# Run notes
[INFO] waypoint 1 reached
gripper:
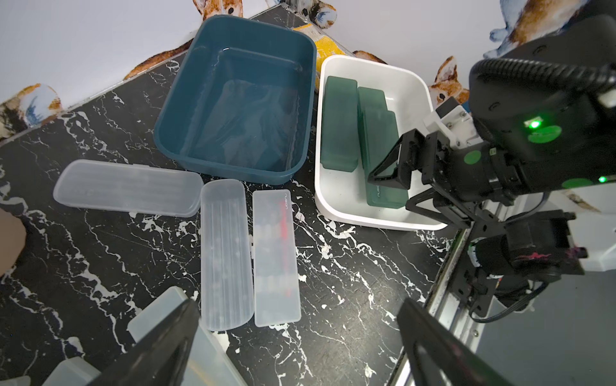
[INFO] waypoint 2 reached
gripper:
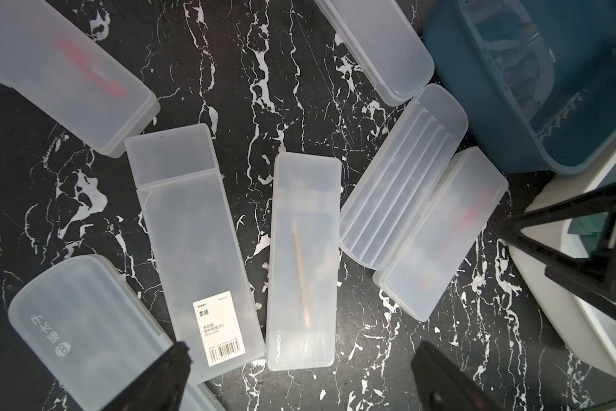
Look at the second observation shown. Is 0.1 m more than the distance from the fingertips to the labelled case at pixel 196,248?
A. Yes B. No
B. No

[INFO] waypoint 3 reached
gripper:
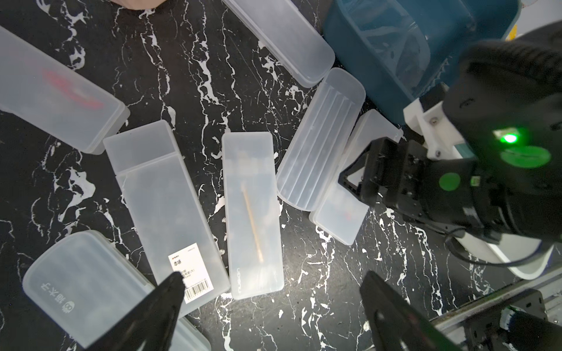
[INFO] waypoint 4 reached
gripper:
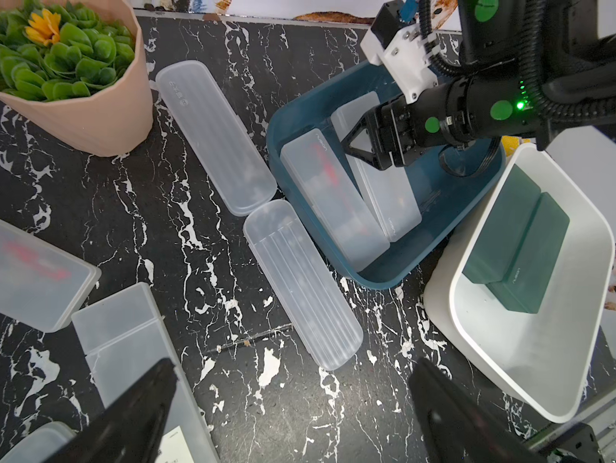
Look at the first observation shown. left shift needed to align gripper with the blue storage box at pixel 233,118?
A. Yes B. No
A. Yes

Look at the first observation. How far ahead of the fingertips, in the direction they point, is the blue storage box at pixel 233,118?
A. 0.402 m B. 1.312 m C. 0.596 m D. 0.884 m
A. 0.402 m

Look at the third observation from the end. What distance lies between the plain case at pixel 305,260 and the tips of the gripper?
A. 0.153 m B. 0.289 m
A. 0.153 m

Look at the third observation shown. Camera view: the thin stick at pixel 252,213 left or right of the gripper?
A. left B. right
A. left

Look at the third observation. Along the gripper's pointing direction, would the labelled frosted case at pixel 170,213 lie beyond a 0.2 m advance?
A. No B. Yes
A. No

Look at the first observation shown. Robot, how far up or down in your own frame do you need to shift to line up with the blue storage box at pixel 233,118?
0.007 m up

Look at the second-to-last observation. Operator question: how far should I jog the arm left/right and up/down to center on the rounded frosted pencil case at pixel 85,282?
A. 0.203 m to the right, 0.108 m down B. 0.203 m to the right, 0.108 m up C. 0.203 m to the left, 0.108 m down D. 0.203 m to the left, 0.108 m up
C. 0.203 m to the left, 0.108 m down

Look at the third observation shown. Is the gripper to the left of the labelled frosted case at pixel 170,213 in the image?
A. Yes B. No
B. No

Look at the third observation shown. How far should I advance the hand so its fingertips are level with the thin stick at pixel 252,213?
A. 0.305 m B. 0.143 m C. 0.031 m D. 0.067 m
B. 0.143 m

